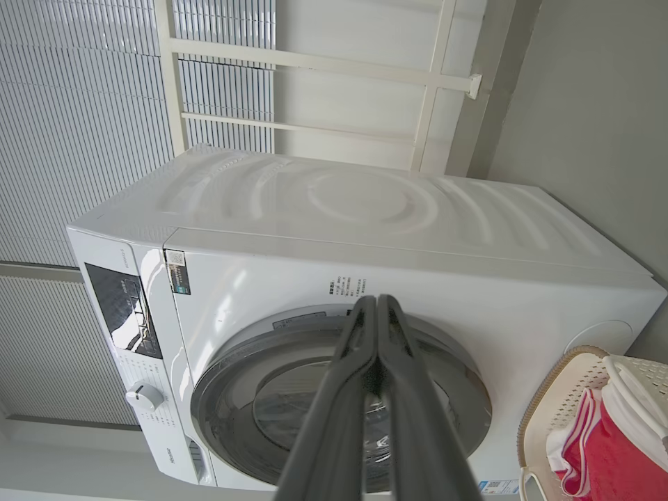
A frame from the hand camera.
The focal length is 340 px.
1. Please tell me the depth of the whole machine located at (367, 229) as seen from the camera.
Approximately 538 mm.
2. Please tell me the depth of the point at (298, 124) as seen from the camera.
Approximately 1267 mm.
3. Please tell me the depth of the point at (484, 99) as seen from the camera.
Approximately 1085 mm.
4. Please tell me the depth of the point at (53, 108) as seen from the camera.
Approximately 1415 mm.
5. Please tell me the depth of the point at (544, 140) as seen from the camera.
Approximately 838 mm.
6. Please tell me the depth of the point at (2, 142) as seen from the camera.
Approximately 1435 mm.
